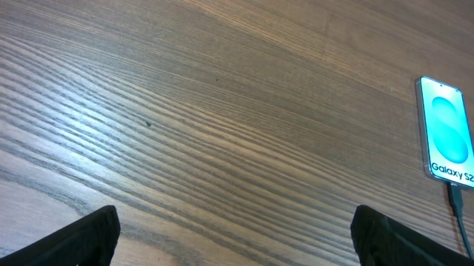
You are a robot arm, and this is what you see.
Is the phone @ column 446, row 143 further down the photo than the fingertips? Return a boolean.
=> False.
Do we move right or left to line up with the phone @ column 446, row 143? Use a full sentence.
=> To center on the phone @ column 446, row 143, the arm must translate right.
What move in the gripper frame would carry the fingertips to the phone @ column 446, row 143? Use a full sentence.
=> You'd move 25.8 centimeters to the right, 6.8 centimeters down and 18.7 centimeters forward.
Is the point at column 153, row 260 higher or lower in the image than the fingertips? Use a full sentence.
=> The point at column 153, row 260 is lower in the image.
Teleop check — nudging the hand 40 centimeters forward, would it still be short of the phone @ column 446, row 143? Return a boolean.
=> false
